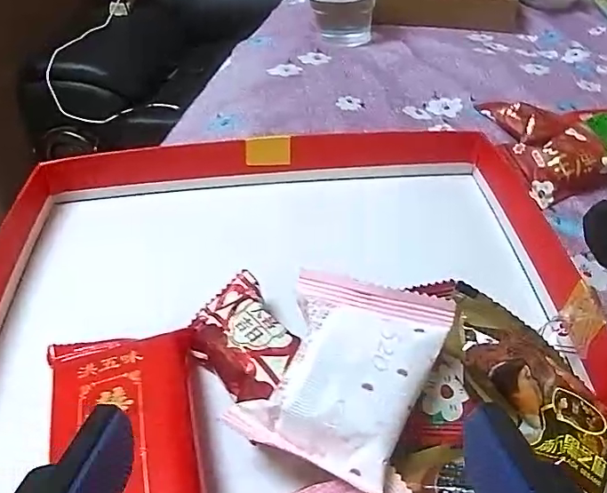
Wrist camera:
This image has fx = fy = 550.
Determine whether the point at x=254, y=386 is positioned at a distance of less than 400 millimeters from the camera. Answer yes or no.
Yes
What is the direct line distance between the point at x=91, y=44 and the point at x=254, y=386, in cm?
Roughly 129.8 centimeters.
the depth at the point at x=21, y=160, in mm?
Looks like 1260 millimeters.
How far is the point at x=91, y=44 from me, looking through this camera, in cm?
Depth: 123.5 centimeters.
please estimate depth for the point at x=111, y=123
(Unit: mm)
About 1207 millimeters from the camera.
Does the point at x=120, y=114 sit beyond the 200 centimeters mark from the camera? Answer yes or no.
No
